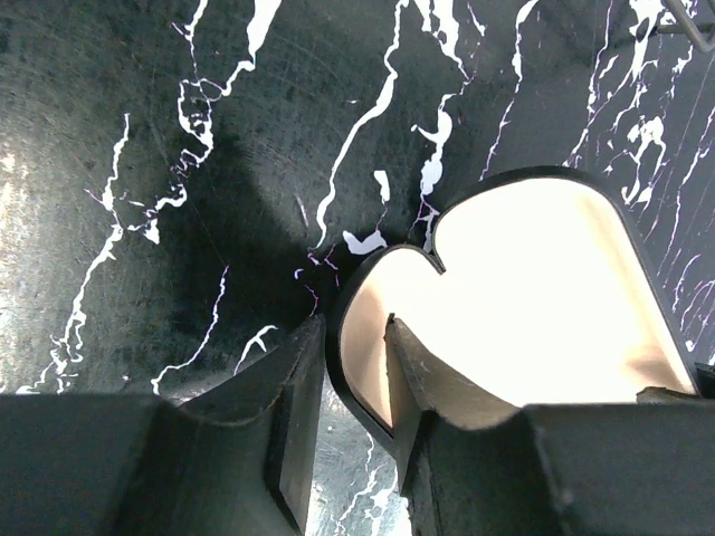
The case at [536, 302] sits 159 millimetres from the camera.
Pixel [689, 72] has a depth from the camera of 200 millimetres.
Between pixel [544, 48] and pixel [181, 132], the more distant from the lens is pixel [544, 48].
Along the camera's viewing axis, pixel [297, 213] is 138 millimetres out.
